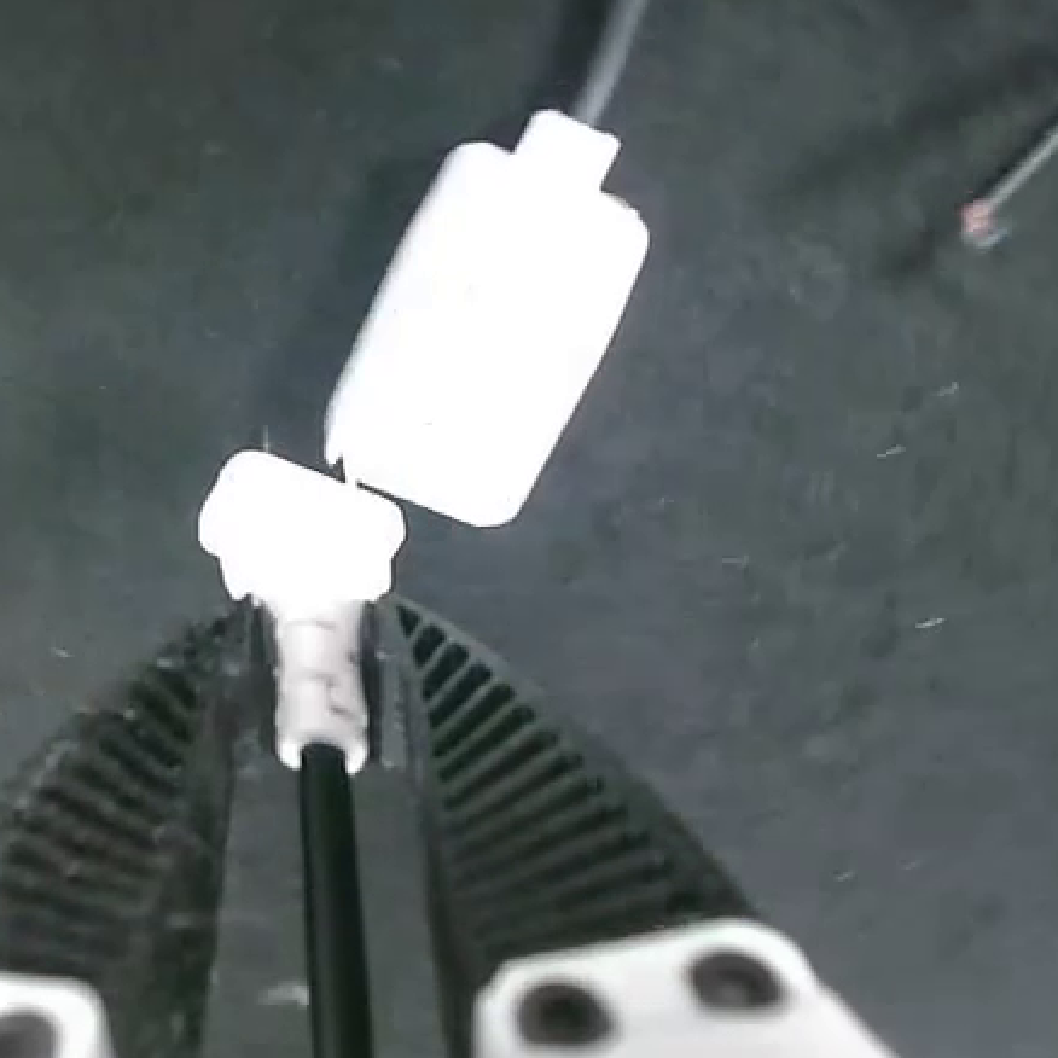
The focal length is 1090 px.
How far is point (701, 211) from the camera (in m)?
0.16
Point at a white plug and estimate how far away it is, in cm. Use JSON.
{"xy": [508, 283], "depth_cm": 15.0}
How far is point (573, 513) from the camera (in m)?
0.19
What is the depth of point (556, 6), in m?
0.15
